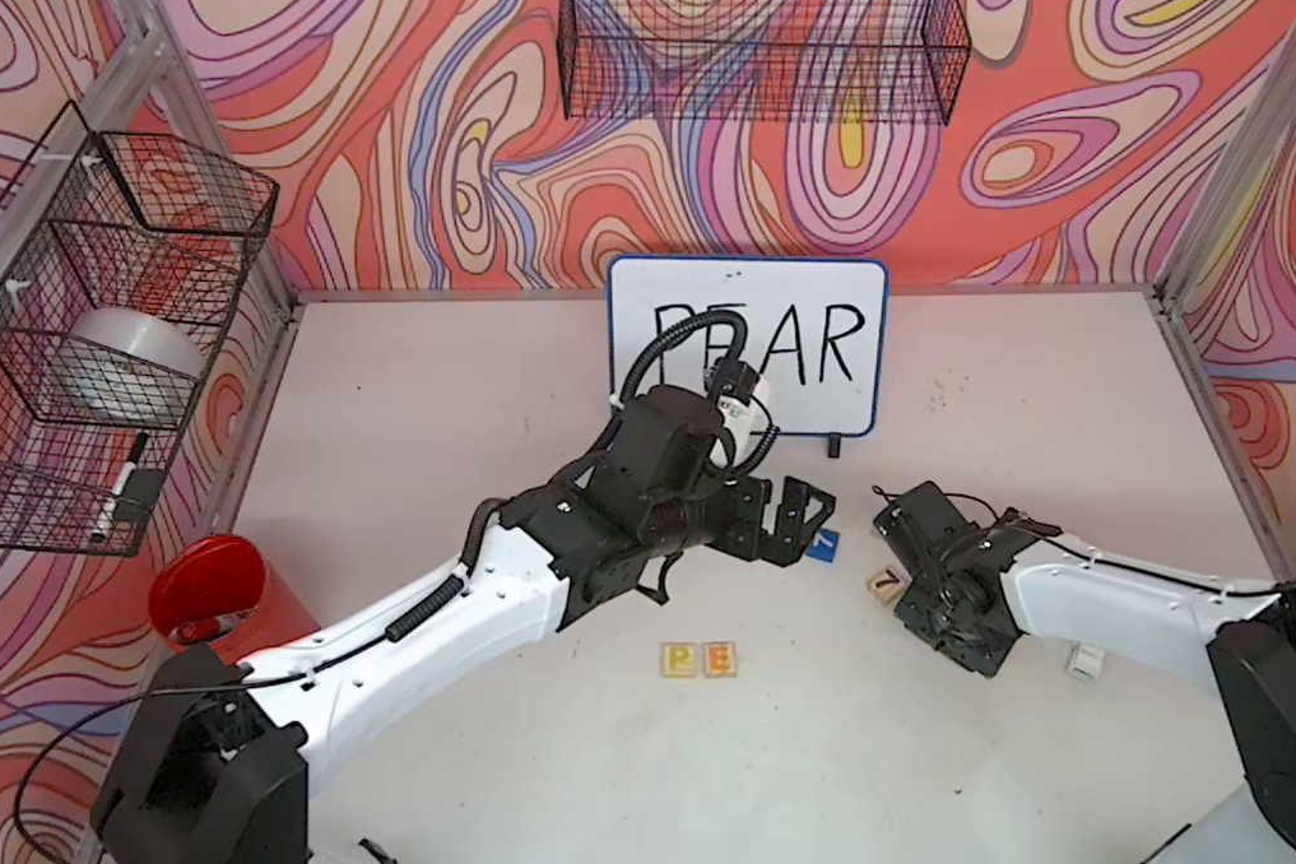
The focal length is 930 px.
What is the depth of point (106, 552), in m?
0.702
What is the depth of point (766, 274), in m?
0.986
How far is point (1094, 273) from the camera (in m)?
1.266
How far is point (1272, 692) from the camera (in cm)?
46.2
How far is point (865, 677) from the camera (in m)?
0.901
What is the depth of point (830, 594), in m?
0.951
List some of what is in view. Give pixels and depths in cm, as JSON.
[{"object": "white tape roll", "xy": [121, 361], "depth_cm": 70.6}]
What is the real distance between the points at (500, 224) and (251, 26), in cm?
34.9
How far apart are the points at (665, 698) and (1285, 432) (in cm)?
74.8
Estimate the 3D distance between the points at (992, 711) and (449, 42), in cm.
87.7
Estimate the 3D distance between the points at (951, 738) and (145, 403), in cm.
75.7
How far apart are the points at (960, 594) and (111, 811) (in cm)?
53.5
